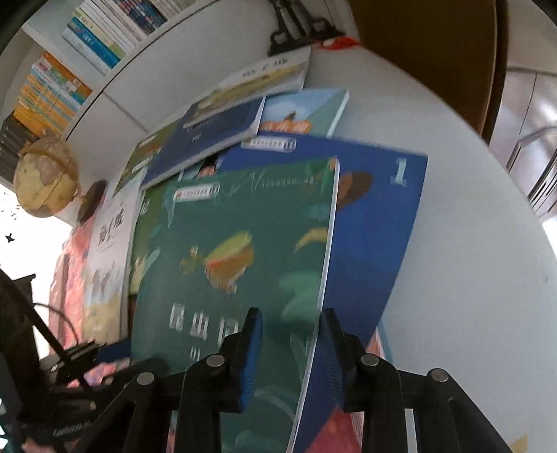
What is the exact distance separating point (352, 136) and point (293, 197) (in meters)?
0.097

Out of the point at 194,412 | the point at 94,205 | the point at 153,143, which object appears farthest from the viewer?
the point at 94,205

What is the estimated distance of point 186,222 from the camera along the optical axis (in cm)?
18.4

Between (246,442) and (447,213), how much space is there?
201mm

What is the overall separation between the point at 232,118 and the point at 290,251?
17.3 cm

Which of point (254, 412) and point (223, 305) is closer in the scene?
point (254, 412)

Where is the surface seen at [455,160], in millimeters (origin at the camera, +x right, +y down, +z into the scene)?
(140, -59, 145)

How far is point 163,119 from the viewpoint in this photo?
18.15 inches

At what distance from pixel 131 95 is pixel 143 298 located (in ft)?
1.509

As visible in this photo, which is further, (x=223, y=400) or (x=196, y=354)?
(x=196, y=354)

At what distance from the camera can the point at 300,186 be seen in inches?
5.99

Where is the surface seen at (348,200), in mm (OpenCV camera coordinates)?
(44, -17, 144)

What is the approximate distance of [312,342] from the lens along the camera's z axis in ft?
0.365

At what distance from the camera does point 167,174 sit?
0.777ft

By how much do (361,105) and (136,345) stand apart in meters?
0.318

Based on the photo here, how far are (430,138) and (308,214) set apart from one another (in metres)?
0.136

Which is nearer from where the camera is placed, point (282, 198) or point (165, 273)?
point (282, 198)

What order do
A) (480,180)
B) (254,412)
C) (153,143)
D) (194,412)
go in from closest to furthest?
(194,412) < (254,412) < (480,180) < (153,143)

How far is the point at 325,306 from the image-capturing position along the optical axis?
122mm

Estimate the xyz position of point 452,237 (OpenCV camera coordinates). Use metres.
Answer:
(0.113, 0.004, 0.122)

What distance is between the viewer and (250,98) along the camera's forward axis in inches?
9.54

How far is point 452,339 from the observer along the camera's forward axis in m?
0.095

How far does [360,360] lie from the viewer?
0.070m
